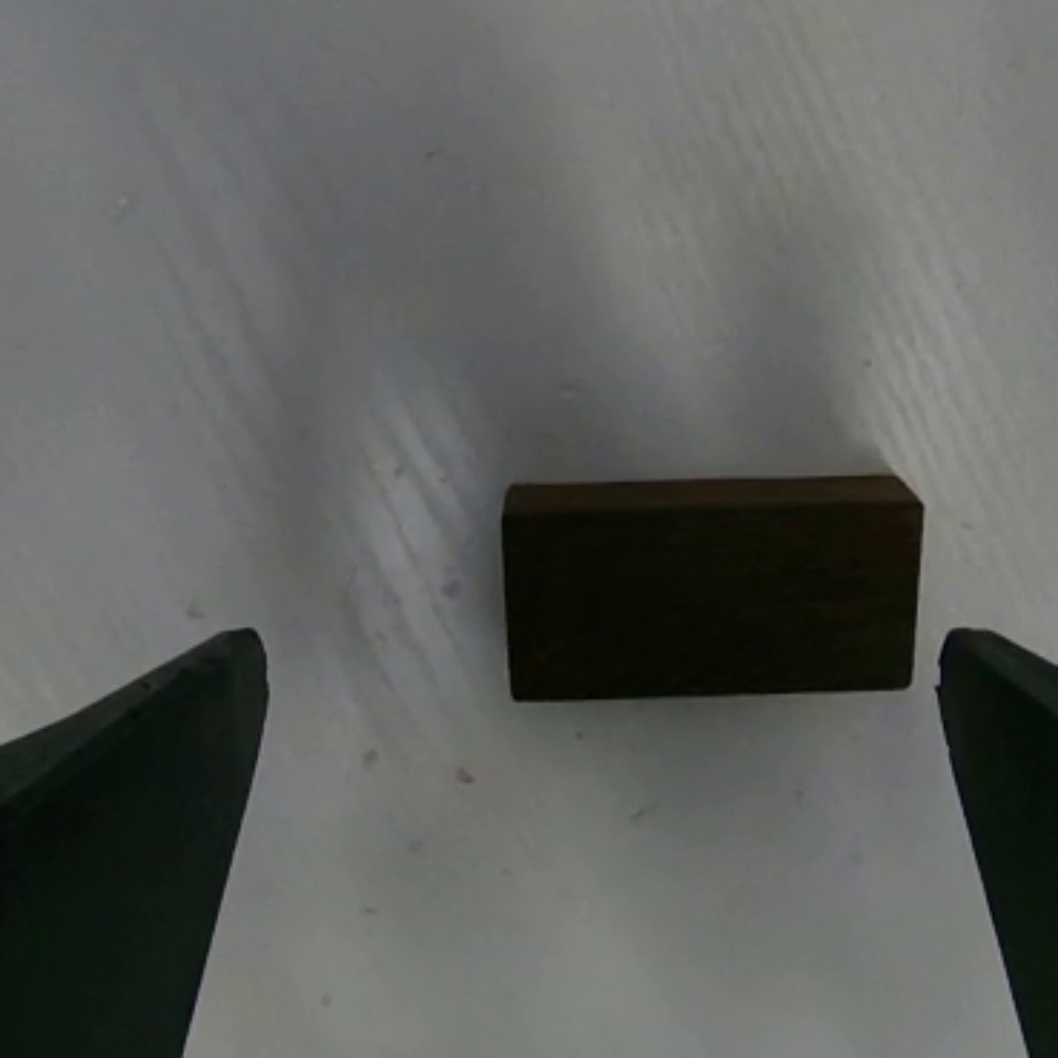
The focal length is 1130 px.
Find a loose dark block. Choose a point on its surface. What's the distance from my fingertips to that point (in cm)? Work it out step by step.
Where the fingertips would meet: pixel (609, 627), depth ≈ 14.9 cm
Loose dark block: pixel (712, 586), depth ≈ 16.0 cm
Ahead = object depth − fingertip depth = 16.0 − 14.9 = 1.1 cm
Right of the fingertips ≈ 1.5 cm
Down from the fingertips ≈ -0.4 cm
Straight-line distance = √(ahead² + right² + down²) = √(1.1² + 1.5² + (-0.4)²) = 1.9 cm
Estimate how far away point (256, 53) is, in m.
0.149
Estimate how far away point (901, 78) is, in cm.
15.2
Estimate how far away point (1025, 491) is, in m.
0.171
